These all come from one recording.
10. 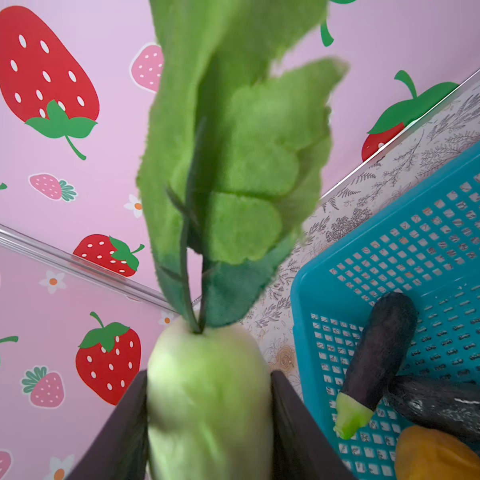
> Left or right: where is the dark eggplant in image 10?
right
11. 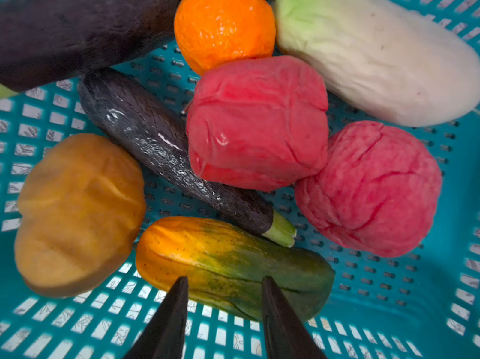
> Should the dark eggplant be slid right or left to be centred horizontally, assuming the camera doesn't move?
right
